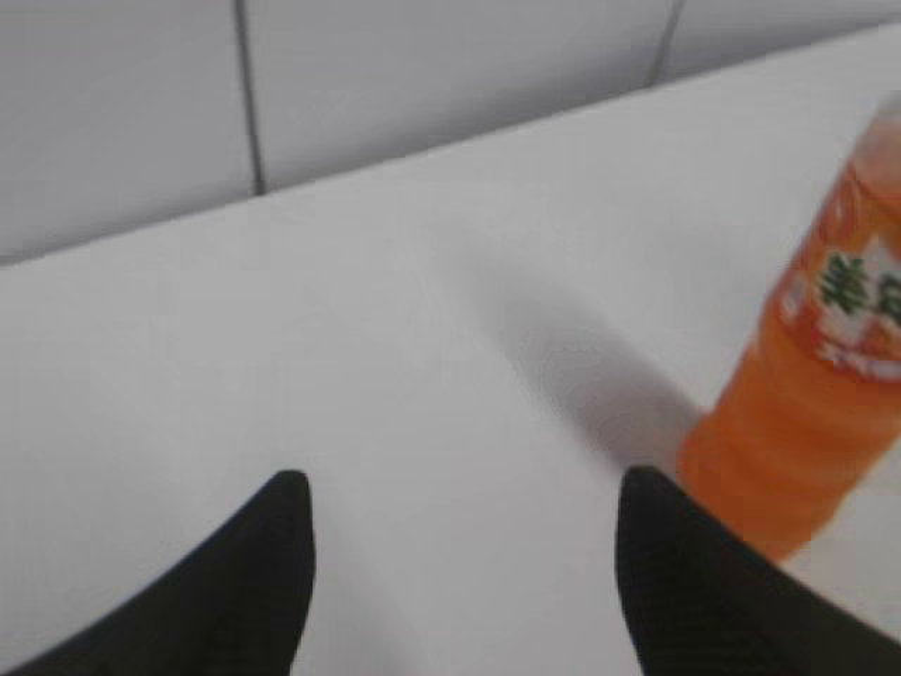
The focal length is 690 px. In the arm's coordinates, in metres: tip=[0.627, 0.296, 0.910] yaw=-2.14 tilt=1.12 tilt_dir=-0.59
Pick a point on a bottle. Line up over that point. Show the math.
Bottle: at (817, 382)
Going straight down, the gripper lands: below the image
Error right in the image ≈ 0.117 m
Error up in the image ≈ 0.082 m
Image right, in the arm's axes = (cos(yaw), sin(yaw)) = (cos(-2.14), sin(-2.14)) = (-0.539, -0.842)
Image up, in the arm's axes = (-sin(yaw), cos(yaw)) = (0.842, -0.539)
Move = error right · image right + error up · image up = 0.117 · (-0.539, -0.842) + 0.082 · (0.842, -0.539) = (0.006, -0.143) m
New position = tip + move = (0.627, 0.296) + (0.006, -0.143) = (0.633, 0.153) m
Length of the move = √(0.006² + (-0.143)²) = 0.143 m
Already lined up (within 0.02 m)? 0.143 ≥ 0.02, so no
